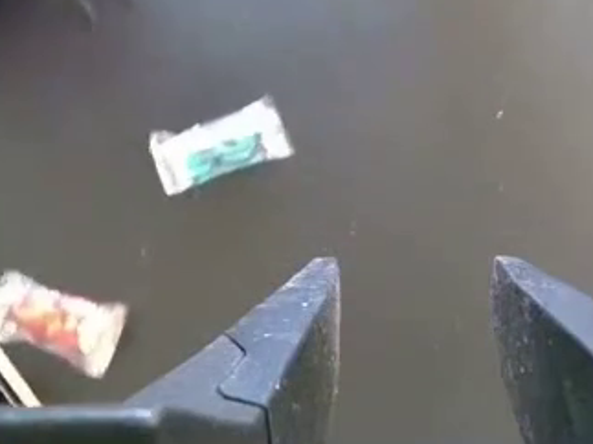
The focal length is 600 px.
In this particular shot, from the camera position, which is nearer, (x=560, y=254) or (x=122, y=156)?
(x=560, y=254)

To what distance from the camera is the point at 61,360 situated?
0.361 m

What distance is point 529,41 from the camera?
353 millimetres

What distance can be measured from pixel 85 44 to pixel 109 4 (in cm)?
3.1

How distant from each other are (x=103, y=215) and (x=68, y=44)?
0.378 feet

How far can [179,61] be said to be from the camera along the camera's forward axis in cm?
38.0

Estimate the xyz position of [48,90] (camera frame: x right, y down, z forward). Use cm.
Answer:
(-15.4, -8.3, 38.8)

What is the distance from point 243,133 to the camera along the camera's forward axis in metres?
0.367

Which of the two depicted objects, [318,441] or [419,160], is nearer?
[318,441]

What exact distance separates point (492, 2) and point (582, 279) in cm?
18.1

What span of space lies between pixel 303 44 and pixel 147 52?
9.9 cm

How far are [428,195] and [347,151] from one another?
0.182ft

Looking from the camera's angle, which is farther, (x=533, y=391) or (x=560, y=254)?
(x=560, y=254)

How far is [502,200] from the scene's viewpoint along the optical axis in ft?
1.118

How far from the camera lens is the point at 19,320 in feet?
1.203

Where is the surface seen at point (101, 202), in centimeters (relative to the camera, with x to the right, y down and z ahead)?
(-11.5, -1.2, 37.2)

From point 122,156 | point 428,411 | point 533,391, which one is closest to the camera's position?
point 533,391

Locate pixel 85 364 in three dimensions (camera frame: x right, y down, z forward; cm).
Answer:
(-11.7, 8.0, 35.8)

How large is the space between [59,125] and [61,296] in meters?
0.105

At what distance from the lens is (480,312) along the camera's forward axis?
333mm

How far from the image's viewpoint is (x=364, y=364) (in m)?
0.338

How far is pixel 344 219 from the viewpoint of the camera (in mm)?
352

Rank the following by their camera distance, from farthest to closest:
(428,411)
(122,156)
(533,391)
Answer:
(122,156), (428,411), (533,391)
